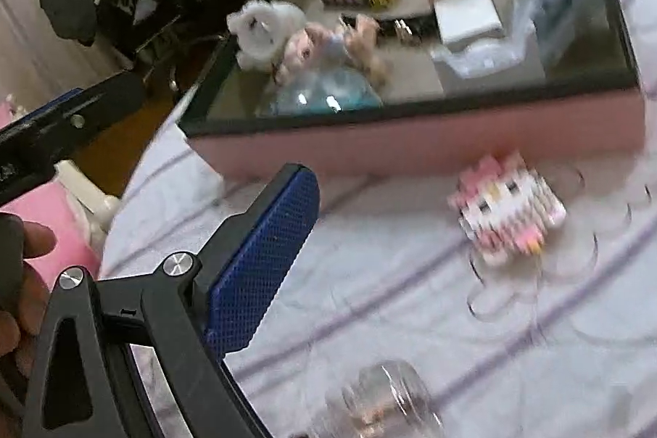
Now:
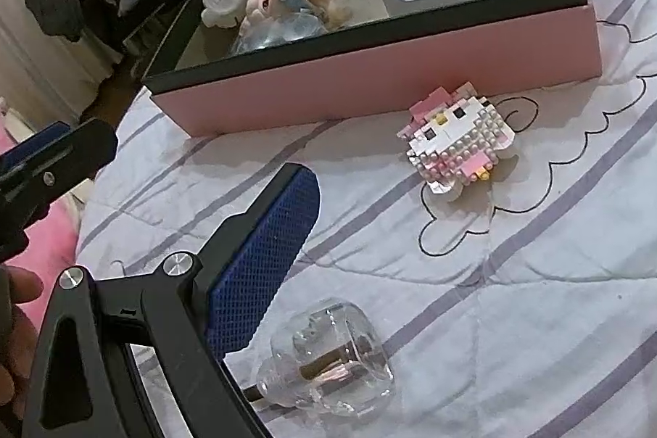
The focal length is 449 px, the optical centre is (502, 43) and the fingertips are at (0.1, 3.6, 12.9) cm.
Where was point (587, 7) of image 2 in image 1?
[637, 89]
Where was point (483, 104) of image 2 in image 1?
[535, 178]
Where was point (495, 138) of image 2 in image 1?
[547, 213]
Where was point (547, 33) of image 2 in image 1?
[596, 111]
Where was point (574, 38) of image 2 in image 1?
[622, 116]
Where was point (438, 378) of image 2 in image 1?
[486, 429]
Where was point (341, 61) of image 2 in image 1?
[392, 128]
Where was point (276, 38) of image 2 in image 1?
[317, 90]
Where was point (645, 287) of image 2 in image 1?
out of view
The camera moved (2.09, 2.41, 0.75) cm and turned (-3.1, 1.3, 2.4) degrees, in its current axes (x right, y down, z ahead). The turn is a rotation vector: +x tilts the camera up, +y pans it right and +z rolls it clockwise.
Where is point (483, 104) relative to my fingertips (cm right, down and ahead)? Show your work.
In image 1: (535, 178)
Lens distortion: too large to triangulate
Depth ≈ 19.5 cm
Right of the camera = (x - centre x) * depth / focal length = (483 - 502) * 19.5 / 449 = -0.8 cm
Down from the camera = (y - centre y) * depth / focal length = (104 - 43) * 19.5 / 449 = 2.6 cm
Offset = (right, down, depth) - fingertips = (-0.8, 2.6, 19.5) - (0.1, 3.6, 12.9) = (-0.9, -1.0, 6.6) cm
Between the fingers? no
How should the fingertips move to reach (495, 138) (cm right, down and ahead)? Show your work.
In image 1: (547, 213)
Lens distortion: small
Corrected for the turn = (547, 213) rotated by (3.1, -1.3, -2.4) degrees = (542, 184)
Parallax in x = 542 - 495 = 47 px
Pixels from centre = 542 - 502 = 40 px
Depth = (focal length * move right - pixels from centre * move ahead) / parallax = (449 * 2.09 - 40 * 0.75) / 47 = (938.41 - 30) / 47 = 908.41 / 47 = 19.3 cm
Right of the camera = (x - centre x) * depth / focal length = (495 - 502) * 19.3 / 449 = -0.3 cm
Down from the camera = (y - centre y) * depth / focal length = (138 - 43) * 19.3 / 449 = 4.1 cm
Offset = (right, down, depth) - fingertips = (-0.3, 4.1, 19.3) - (0.1, 3.6, 12.9) = (-0.4, 0.5, 6.4) cm
Between the fingers? no
